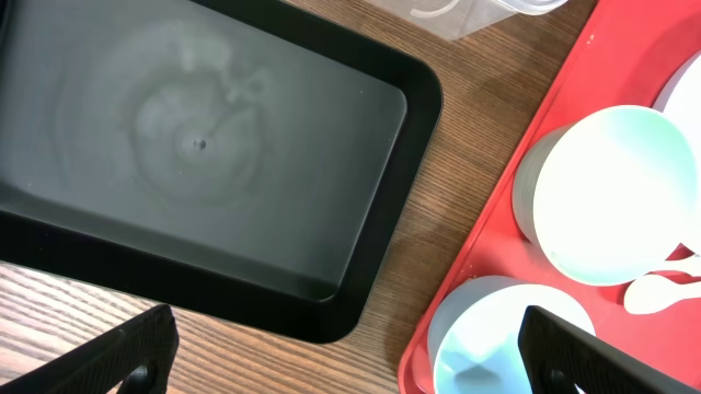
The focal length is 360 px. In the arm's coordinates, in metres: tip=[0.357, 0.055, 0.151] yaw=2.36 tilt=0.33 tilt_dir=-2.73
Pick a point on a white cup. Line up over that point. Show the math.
White cup: at (605, 184)
Going straight down, the gripper lands at: (321, 211)
Gap right in the image ≈ 0.219 m
Gap up in the image ≈ 0.020 m
Image right, in the arm's axes = (cos(yaw), sin(yaw)) = (cos(2.36), sin(2.36)) = (-0.710, 0.704)
Image up, in the arm's axes = (-sin(yaw), cos(yaw)) = (-0.704, -0.710)
Move = gap right × image right + gap up × image up = 0.219 × (-0.710, 0.704) + 0.020 × (-0.704, -0.710) = (-0.170, 0.140) m
Goal = tip + move = (0.357, 0.055) + (-0.170, 0.140) = (0.187, 0.195) m
Distance to move = √((-0.170)² + 0.140²) = 0.220 m
Lined up to begin with (within 0.02 m)? 0.220 ≥ 0.02, so no
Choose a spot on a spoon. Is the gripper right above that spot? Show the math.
Spoon: at (653, 291)
Going straight down, the gripper lands at: (321, 211)
Gap right in the image ≈ 0.276 m
Gap up in the image ≈ -0.069 m
Image right, in the arm's axes = (cos(yaw), sin(yaw)) = (cos(2.36), sin(2.36)) = (-0.710, 0.704)
Image up, in the arm's axes = (-sin(yaw), cos(yaw)) = (-0.704, -0.710)
Move = gap right × image right + gap up × image up = 0.276 × (-0.710, 0.704) + (-0.069) × (-0.704, -0.710) = (-0.147, 0.243) m
Goal = tip + move = (0.357, 0.055) + (-0.147, 0.243) = (0.210, 0.298) m
Distance to move = √((-0.147)² + 0.243²) = 0.284 m
Lined up (within 0.02 m)? 0.284 ≥ 0.02, so no
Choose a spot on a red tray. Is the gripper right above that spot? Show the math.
Red tray: at (639, 39)
Going straight down, the gripper lands at: (321, 211)
Gap right in the image ≈ 0.236 m
Gap up in the image ≈ 0.129 m
Image right, in the arm's axes = (cos(yaw), sin(yaw)) = (cos(2.36), sin(2.36)) = (-0.710, 0.704)
Image up, in the arm's axes = (-sin(yaw), cos(yaw)) = (-0.704, -0.710)
Move = gap right × image right + gap up × image up = 0.236 × (-0.710, 0.704) + 0.129 × (-0.704, -0.710) = (-0.258, 0.075) m
Goal = tip + move = (0.357, 0.055) + (-0.258, 0.075) = (0.099, 0.130) m
Distance to move = √((-0.258)² + 0.075²) = 0.269 m
Lined up (within 0.02 m)? 0.269 ≥ 0.02, so no
